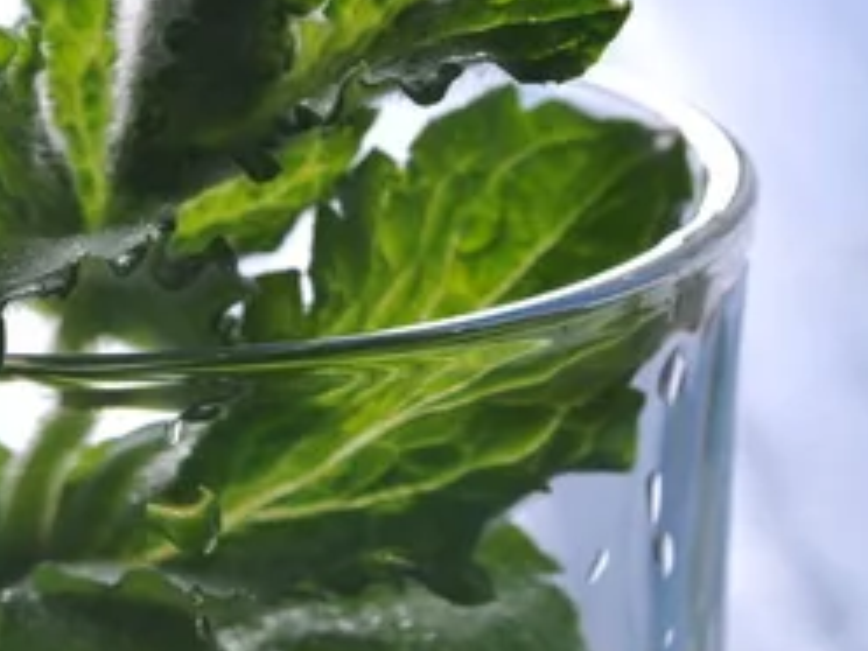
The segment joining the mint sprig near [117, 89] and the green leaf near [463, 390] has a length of 3.0 cm.
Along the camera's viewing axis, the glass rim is 31.7 cm out.
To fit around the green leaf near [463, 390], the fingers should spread 2.4 cm.
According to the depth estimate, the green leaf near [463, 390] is 32.4 cm from the camera.
